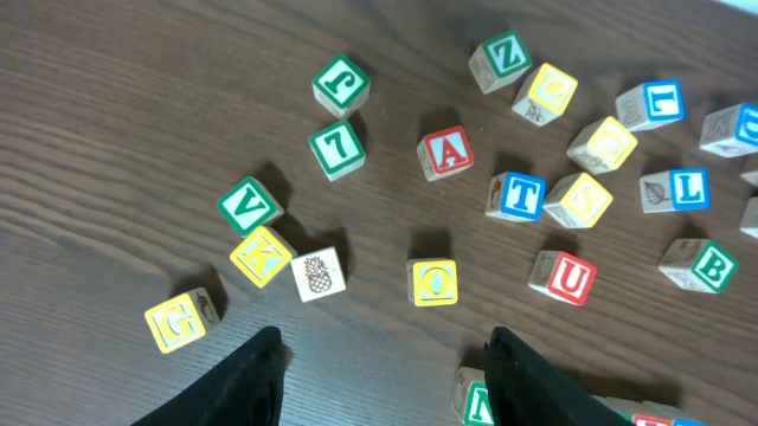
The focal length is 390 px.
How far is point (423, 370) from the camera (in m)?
0.288
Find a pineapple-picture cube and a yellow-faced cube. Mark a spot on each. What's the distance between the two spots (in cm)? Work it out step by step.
Pineapple-picture cube: at (316, 270), depth ≈ 25.5 cm
Yellow-faced cube: at (262, 256), depth ≈ 25.3 cm
Gap in the image plane ≈ 3.7 cm
Depth gap = 25.5 − 25.3 = 0.2 cm
Distance = √(gap in the image plane² + depth gap²) = √(3.7² + 0.2²) = 3.7 cm
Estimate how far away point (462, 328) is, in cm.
29.2
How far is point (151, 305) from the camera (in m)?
0.273
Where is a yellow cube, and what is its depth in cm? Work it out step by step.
Pixel: (577, 201)
Edge pixels: (557, 183), (598, 219)
Apparent size = √((598 − 557)² + (219 − 183)²) = 55 px
Real size ≈ 4.0 cm
Distance from the camera = focal length × real size / apparent size = 390 × 4.0 / 55 = 28.4 cm
